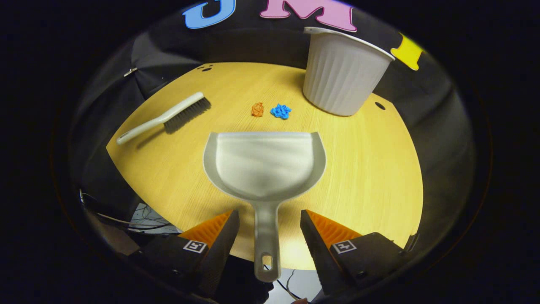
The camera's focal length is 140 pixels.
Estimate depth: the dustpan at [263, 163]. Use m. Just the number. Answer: 0.23
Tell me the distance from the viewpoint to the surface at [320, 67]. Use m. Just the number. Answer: 0.23
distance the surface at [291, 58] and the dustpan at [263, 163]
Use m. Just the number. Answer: 0.57
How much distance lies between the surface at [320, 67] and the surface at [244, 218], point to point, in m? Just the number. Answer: 0.37
